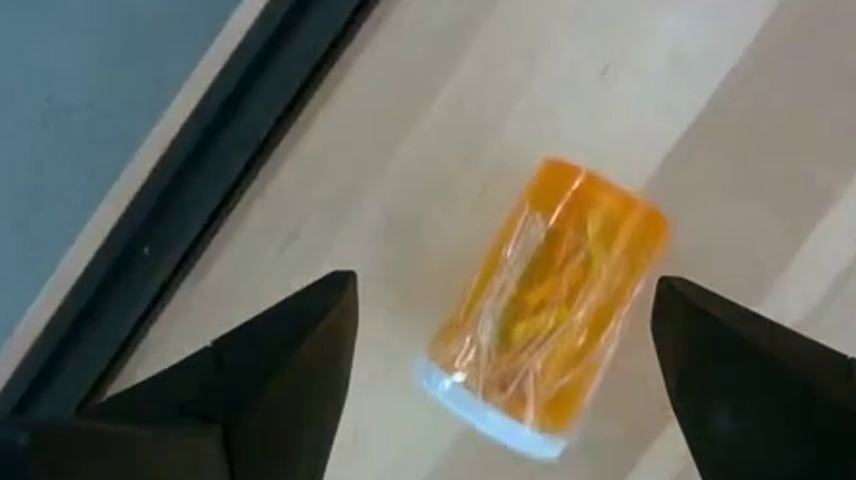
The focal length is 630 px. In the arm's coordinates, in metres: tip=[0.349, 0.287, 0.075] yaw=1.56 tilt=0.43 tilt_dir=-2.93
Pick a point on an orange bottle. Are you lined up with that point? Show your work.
Orange bottle: pixel (525, 344)
Spot straight below the gripper: (511, 287)
Offset right in the picture ≈ 0.004 m
Offset up in the picture ≈ -0.013 m
Picture right, in the arm's axes = (cos(yaw), sin(yaw)) = (cos(1.56), sin(1.56)) = (0.011, 1.000)
Picture up, in the arm's axes = (-sin(yaw), cos(yaw)) = (-1.000, 0.011)
Move = offset right × picture right + offset up × picture up = 0.004 × (0.011, 1.000) + (-0.013) × (-1.000, 0.011) = (0.013, 0.004) m
Goal = tip + move = (0.349, 0.287) + (0.013, 0.004) = (0.362, 0.291) m
Distance to move = √(0.013² + 0.004²) = 0.014 m
Lined up (within 0.02 m)? 0.014 < 0.02, so yes
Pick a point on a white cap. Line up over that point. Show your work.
White cap: pixel (536, 444)
Spot straight below the gripper: (511, 287)
Offset right in the picture ≈ 0.006 m
Offset up in the picture ≈ -0.037 m
Picture right, in the arm's axes = (cos(yaw), sin(yaw)) = (cos(1.56), sin(1.56)) = (0.011, 1.000)
Picture up, in the arm's axes = (-sin(yaw), cos(yaw)) = (-1.000, 0.011)
Move = offset right × picture right + offset up × picture up = 0.006 × (0.011, 1.000) + (-0.037) × (-1.000, 0.011) = (0.037, 0.006) m
Goal = tip + move = (0.349, 0.287) + (0.037, 0.006) = (0.386, 0.293) m
Distance to move = √(0.037² + 0.006²) = 0.037 m
Lined up before the move (within 0.02 m)? 0.037 ≥ 0.02, so no
